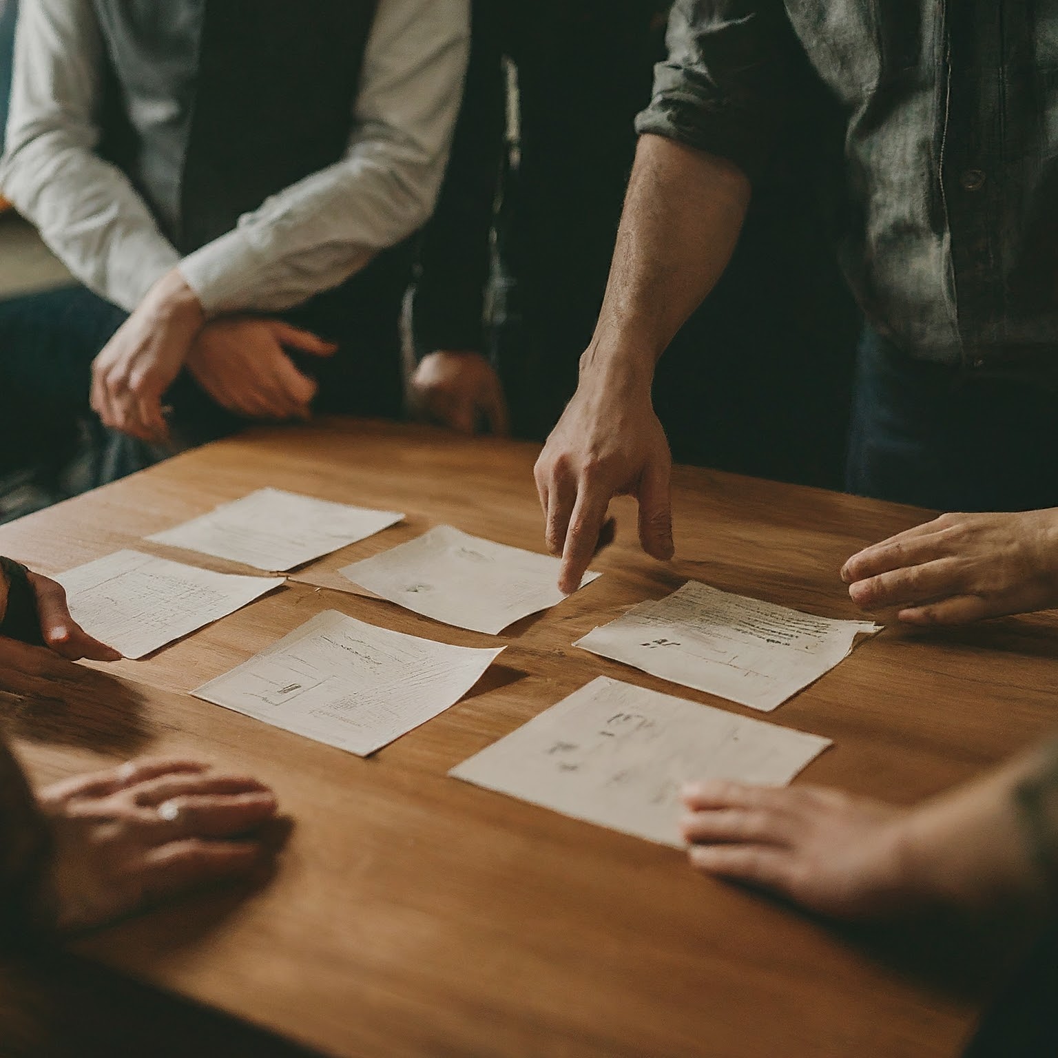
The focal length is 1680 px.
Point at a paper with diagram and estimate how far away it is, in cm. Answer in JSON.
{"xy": [633, 755], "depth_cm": 119.6}
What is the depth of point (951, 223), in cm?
154.2
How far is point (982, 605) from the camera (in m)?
1.346
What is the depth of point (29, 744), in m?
1.225
